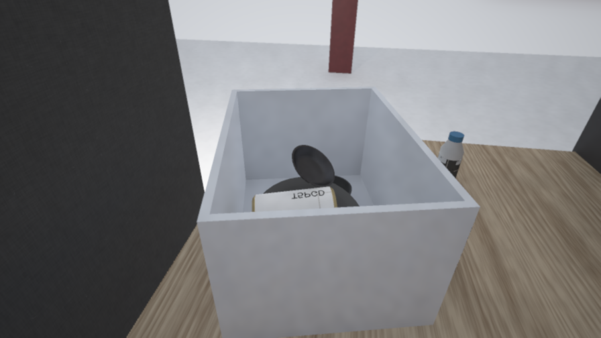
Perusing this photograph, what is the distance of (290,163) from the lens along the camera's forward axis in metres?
0.755

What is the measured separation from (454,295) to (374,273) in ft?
0.673

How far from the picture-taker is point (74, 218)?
625 millimetres

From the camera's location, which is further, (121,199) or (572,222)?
(121,199)

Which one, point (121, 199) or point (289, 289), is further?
point (121, 199)

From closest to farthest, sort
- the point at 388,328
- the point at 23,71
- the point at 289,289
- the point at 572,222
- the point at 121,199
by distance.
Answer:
1. the point at 289,289
2. the point at 388,328
3. the point at 23,71
4. the point at 572,222
5. the point at 121,199

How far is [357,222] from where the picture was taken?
34.5cm

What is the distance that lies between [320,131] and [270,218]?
415 mm

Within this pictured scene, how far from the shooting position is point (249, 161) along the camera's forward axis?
2.436 feet

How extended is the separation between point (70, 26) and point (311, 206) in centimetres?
54.0

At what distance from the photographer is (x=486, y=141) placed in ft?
7.405

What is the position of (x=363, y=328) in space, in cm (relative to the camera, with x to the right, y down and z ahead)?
(9.0, 22.7, 45.7)

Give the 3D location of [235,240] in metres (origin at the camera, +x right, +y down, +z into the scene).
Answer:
(-0.069, 0.076, 0.343)

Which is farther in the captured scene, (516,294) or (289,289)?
(516,294)

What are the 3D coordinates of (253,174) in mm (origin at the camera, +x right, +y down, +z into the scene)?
(-112, 12, 761)

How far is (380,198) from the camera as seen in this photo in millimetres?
644

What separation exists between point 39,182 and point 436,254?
0.630m

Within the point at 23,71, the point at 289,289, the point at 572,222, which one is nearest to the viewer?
the point at 289,289

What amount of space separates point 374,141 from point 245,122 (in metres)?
0.276

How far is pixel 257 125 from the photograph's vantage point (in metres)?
0.695

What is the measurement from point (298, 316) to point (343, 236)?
0.151 m

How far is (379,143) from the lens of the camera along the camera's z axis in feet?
2.081

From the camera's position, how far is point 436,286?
1.372 feet
